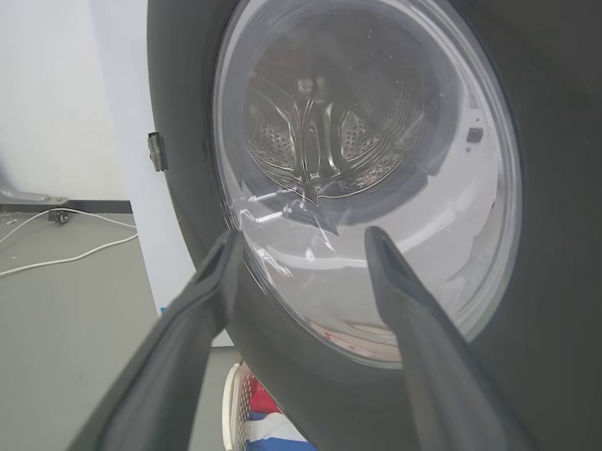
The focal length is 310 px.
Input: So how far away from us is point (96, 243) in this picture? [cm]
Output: About 97.5 centimeters.
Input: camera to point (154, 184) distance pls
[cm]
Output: About 43.5 centimeters.
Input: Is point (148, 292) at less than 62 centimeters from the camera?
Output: No.
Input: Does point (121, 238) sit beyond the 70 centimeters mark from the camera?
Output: Yes.
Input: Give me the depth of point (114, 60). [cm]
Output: About 35.0 centimeters.
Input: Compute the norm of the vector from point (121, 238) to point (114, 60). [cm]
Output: About 77.3 centimeters.
